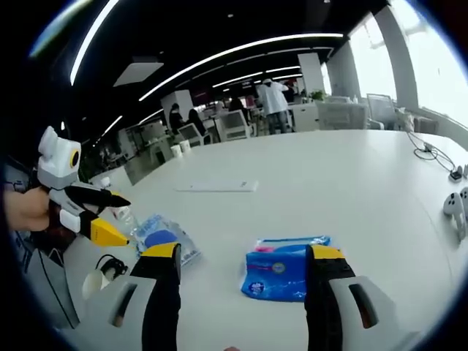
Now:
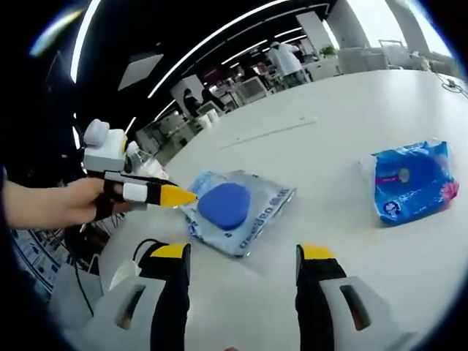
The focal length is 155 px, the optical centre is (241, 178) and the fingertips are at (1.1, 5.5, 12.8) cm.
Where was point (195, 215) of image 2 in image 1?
[142, 247]
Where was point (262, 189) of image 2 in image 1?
[185, 245]
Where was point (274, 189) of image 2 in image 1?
[190, 248]
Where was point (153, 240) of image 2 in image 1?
[111, 255]
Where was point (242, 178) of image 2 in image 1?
[176, 231]
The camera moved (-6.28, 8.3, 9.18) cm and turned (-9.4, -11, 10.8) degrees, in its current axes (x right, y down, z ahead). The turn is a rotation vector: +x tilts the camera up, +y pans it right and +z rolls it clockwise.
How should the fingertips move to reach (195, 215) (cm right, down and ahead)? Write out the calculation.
In image 1: (142, 247)
Lens distortion: too large to triangulate
Depth by eye ≈ 25.1 cm
Right of the camera ≈ -7.8 cm
Down from the camera ≈ 6.4 cm
Offset = (right, down, depth) − fingertips = (-7.8, 6.4, 25.1) − (1.1, 5.5, 12.8) = (-8.9, 0.9, 12.3) cm
Between the fingers? no
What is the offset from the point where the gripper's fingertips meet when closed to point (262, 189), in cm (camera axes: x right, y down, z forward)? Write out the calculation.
In image 1: (185, 245)
Lens distortion: too large to triangulate
Depth by eye ≈ 21.0 cm
Right of the camera = (x − centre x) × depth ÷ focal length = (262 − 241) × 21.0 ÷ 155 = 2.8 cm
Down from the camera = (y − centre y) × depth ÷ focal length = (189 − 178) × 21.0 ÷ 155 = 1.5 cm
Offset = (right, down, depth) − fingertips = (2.8, 1.5, 21.0) − (1.1, 5.5, 12.8) = (1.7, -4.0, 8.2) cm
Between the fingers? no
